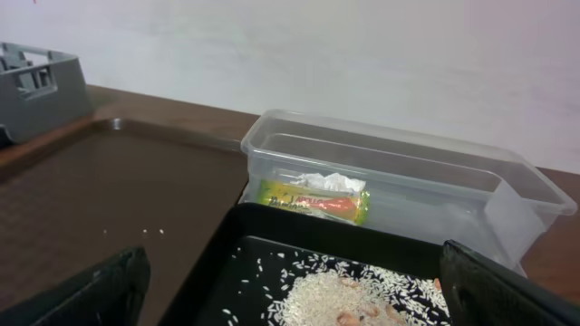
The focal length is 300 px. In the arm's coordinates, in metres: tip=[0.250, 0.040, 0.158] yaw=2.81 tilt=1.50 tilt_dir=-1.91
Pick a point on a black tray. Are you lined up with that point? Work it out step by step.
Black tray: at (260, 229)
Spot straight below the gripper: below the picture
Error right in the picture: about -0.019 m
Error up in the picture: about 0.180 m
Picture right, in the arm's axes = (cos(yaw), sin(yaw)) = (cos(2.81), sin(2.81)) = (-0.946, 0.326)
Picture up, in the arm's axes = (-sin(yaw), cos(yaw)) = (-0.326, -0.946)
Move = error right * picture right + error up * picture up = -0.019 * (-0.946, 0.326) + 0.180 * (-0.326, -0.946) = (-0.041, -0.176) m
Goal = tip + move = (0.250, 0.040) + (-0.041, -0.176) = (0.209, -0.136) m
Length of the move = sqrt((-0.041)^2 + (-0.176)^2) = 0.181 m
Lined up (within 0.02 m)? 0.181 >= 0.02, so no
